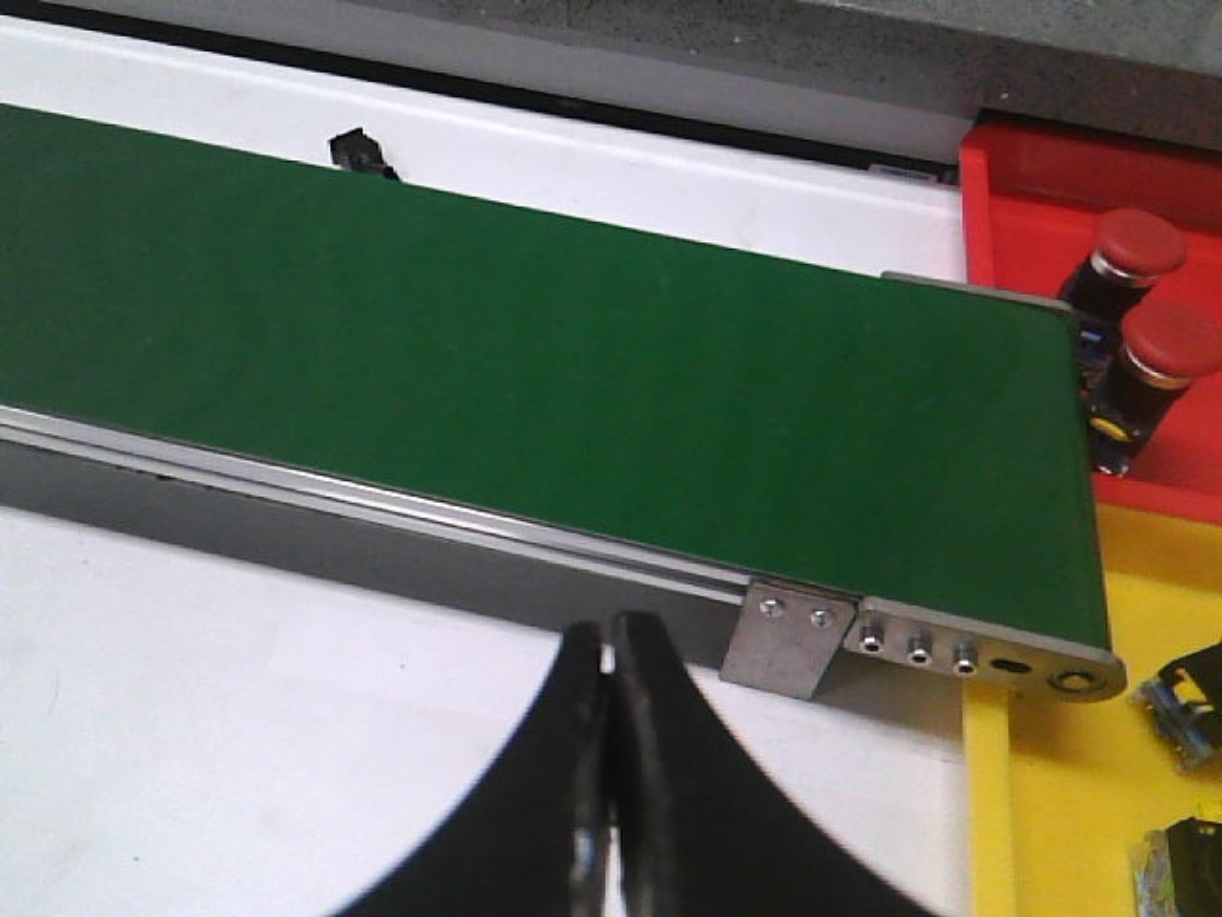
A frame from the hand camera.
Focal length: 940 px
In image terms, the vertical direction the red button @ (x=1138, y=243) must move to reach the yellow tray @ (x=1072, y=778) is down.
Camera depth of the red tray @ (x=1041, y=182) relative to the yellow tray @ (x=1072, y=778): farther.
